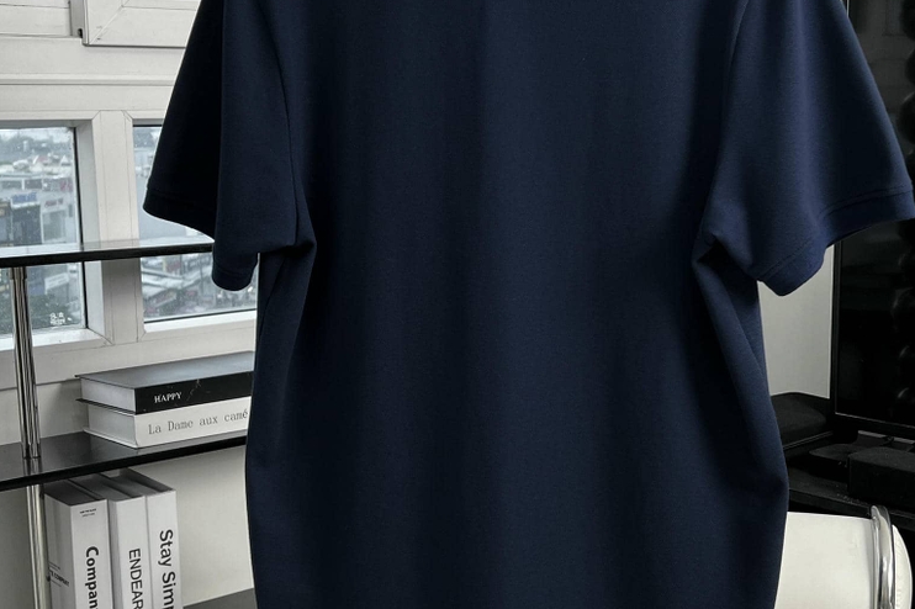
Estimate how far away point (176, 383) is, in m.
1.821
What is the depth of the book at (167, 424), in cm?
183.6
